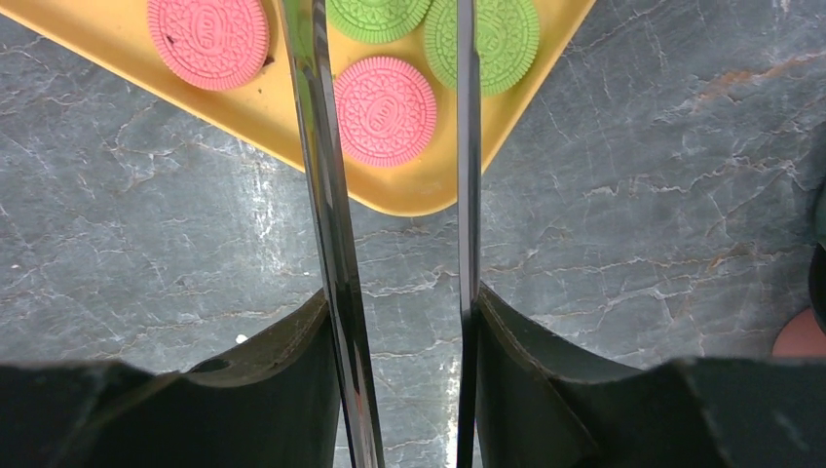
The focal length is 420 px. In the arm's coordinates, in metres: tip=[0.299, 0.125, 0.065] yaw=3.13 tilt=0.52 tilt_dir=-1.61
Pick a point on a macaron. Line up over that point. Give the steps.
Macaron: pixel (386, 97)
Going straight down, the gripper lands at: (405, 231)
Offset right in the image ≈ -0.007 m
Offset up in the image ≈ 0.062 m
Image right, in the arm's axes = (cos(yaw), sin(yaw)) = (cos(3.13), sin(3.13)) = (-1.000, 0.012)
Image up, in the arm's axes = (-sin(yaw), cos(yaw)) = (-0.012, -1.000)
Move = offset right × image right + offset up × image up = -0.007 × (-1.000, 0.012) + 0.062 × (-0.012, -1.000) = (0.006, -0.062) m
Target = tip + move = (0.299, 0.125) + (0.006, -0.062) = (0.305, 0.063) m
Distance to move = √(0.006² + (-0.062)²) = 0.062 m
Lined up before the move (within 0.02 m)? 0.062 ≥ 0.02, so no
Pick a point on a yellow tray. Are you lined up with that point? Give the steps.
Yellow tray: pixel (98, 26)
Going straight down, the gripper lands at: (405, 231)
Offset right in the image ≈ -0.117 m
Offset up in the image ≈ 0.090 m
Image right, in the arm's axes = (cos(yaw), sin(yaw)) = (cos(3.13), sin(3.13)) = (-1.000, 0.012)
Image up, in the arm's axes = (-sin(yaw), cos(yaw)) = (-0.012, -1.000)
Move = offset right × image right + offset up × image up = -0.117 × (-1.000, 0.012) + 0.090 × (-0.012, -1.000) = (0.116, -0.091) m
Target = tip + move = (0.299, 0.125) + (0.116, -0.091) = (0.415, 0.034) m
Distance to move = √(0.116² + (-0.091)²) = 0.147 m
Lined up (within 0.02 m)? 0.147 ≥ 0.02, so no
